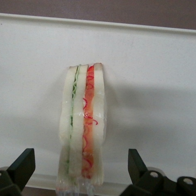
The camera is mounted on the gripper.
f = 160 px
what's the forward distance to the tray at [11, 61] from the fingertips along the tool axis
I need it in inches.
Approx. 3.2 inches

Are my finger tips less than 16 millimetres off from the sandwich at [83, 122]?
No

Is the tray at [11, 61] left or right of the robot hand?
Left

